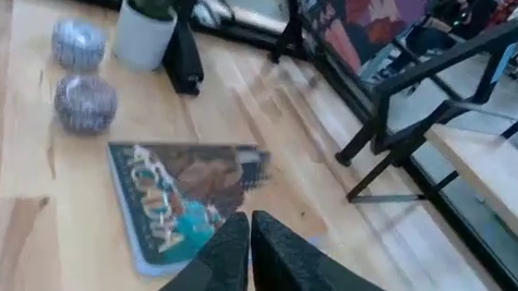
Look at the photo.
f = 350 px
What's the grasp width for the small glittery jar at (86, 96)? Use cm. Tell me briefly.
roughly 6 cm
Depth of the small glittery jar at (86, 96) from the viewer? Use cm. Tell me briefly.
Around 36 cm.
